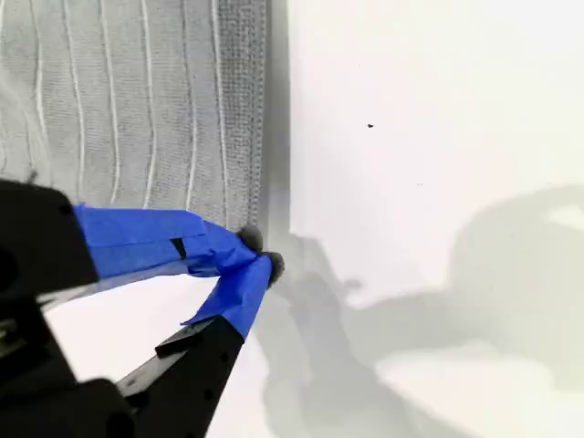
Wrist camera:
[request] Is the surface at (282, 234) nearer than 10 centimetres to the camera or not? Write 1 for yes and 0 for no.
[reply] 0
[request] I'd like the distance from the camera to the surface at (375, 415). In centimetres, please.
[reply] 17.8 centimetres
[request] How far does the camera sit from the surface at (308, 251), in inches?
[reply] 6.9 inches
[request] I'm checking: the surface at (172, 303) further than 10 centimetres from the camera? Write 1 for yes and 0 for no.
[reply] 1
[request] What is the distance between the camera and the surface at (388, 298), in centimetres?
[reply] 16.2 centimetres
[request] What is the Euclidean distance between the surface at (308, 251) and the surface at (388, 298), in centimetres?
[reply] 3.8 centimetres
